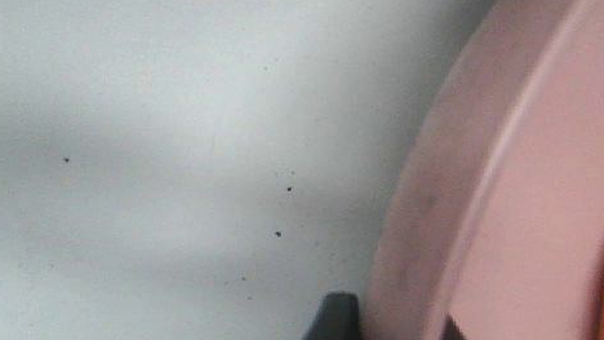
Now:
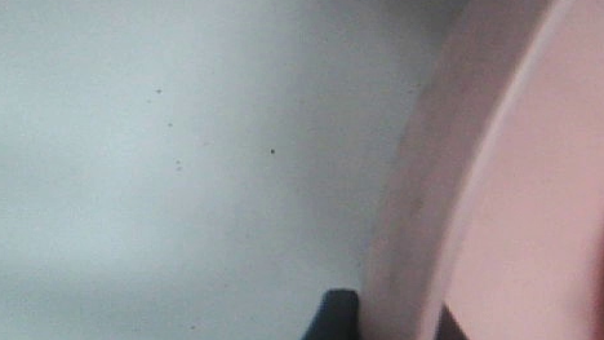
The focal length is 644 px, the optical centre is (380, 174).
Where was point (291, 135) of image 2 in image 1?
[65, 170]
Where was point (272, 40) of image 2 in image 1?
[12, 54]
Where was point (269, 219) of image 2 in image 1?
[54, 275]
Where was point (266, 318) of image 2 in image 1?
out of view
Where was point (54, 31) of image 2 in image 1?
out of view
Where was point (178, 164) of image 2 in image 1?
out of view
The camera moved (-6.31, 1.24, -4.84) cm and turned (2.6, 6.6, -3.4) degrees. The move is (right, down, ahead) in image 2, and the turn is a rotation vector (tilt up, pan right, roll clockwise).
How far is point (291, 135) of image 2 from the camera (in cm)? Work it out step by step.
In image 1: (65, 170)
Lens distortion: small
Corrected for the turn = (65, 170) rotated by (-2.6, -6.6, 3.4) degrees = (-33, 178)
Disparity in x = -33 - 291 = -324 px
Pixels from centre = -33 - 380 = -413 px
Depth = (focal length * move right - pixels from centre * move ahead) / disparity = (644 * (-6.31) - (-413) * (-4.84)) / (-324) = (-4063.64 - 1998.92) / (-324) = -6062.56 / (-324) = 18.7 cm
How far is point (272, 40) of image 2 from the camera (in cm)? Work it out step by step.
In image 1: (12, 54)
Lens distortion: small
Corrected for the turn = (12, 54) rotated by (-2.6, -6.6, 3.4) degrees = (-82, 51)
Disparity in x = -82 - 272 = -354 px
Pixels from centre = -82 - 380 = -462 px
Depth = (focal length * move right - pixels from centre * move ahead) / disparity = (644 * (-6.31) - (-462) * (-4.84)) / (-354) = (-4063.64 - 2236.08) / (-354) = -6299.72 / (-354) = 17.8 cm
